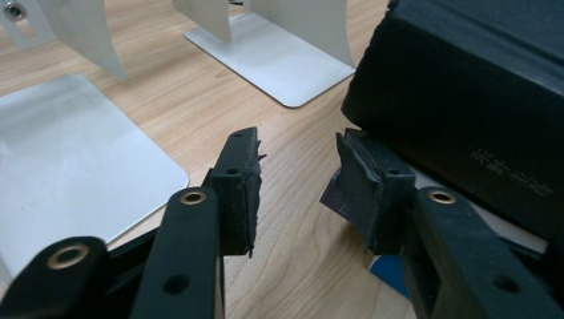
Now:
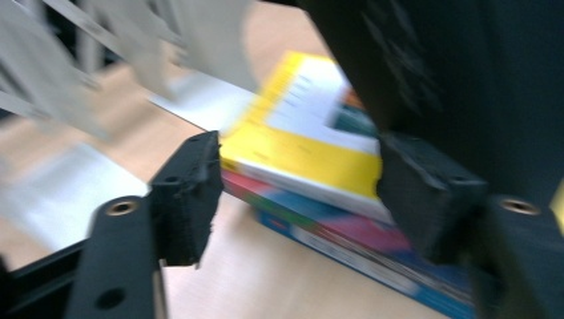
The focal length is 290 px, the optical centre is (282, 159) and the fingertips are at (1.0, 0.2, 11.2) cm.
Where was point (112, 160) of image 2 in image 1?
[122, 110]
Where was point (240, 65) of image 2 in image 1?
[335, 30]
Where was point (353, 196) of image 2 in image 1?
out of view
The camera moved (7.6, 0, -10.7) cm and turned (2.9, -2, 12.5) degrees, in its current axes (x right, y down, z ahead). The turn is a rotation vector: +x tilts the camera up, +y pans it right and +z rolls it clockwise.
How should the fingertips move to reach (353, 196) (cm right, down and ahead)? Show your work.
In image 1: out of view, so can't triangulate
Depth by eye ≈ 17.9 cm
Right of the camera = (x - centre x) · depth / focal length = (353 - 282) · 17.9 / 290 = 4.4 cm
Down from the camera = (y - centre y) · depth / focal length = (196 - 159) · 17.9 / 290 = 2.3 cm
Offset = (right, down, depth) - fingertips = (4.4, 2.3, 17.9) - (1.0, 0.2, 11.2) = (3.4, 2.1, 6.7) cm
Would the fingertips close on that exact spot? no
